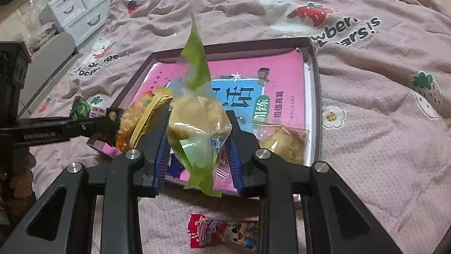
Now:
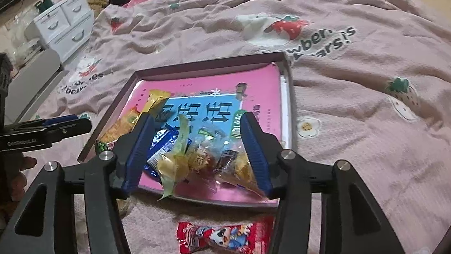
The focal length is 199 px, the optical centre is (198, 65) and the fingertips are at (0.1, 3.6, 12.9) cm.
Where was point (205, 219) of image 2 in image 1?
[220, 212]
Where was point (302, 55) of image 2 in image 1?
[327, 42]
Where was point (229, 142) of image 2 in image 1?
[251, 130]
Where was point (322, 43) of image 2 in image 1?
[347, 31]
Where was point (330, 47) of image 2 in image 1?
[355, 36]
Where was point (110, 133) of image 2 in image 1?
[123, 118]
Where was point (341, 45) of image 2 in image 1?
[367, 35]
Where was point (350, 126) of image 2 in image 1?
[374, 119]
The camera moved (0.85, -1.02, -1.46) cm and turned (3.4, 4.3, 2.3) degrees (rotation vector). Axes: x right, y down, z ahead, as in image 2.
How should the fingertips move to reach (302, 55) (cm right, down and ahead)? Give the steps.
In image 1: (327, 42)
Lens distortion: too large to triangulate
Depth: about 28.0 cm
Right of the camera: about 16.3 cm
Down from the camera: about -1.5 cm
Offset = (right, down, depth) - fingertips = (16.3, -1.5, 28.0) - (0.1, 3.6, 12.9) = (16.2, -5.1, 15.1) cm
Is that point where the fingertips would close? no
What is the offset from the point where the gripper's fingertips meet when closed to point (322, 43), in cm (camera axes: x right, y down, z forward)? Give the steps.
In image 1: (347, 31)
Lens distortion: too large to triangulate
Depth: about 27.3 cm
Right of the camera: about 20.0 cm
Down from the camera: about -3.6 cm
Offset = (right, down, depth) - fingertips = (20.0, -3.6, 27.3) - (0.1, 3.6, 12.9) = (19.9, -7.2, 14.4) cm
Is that point where the fingertips would close? no
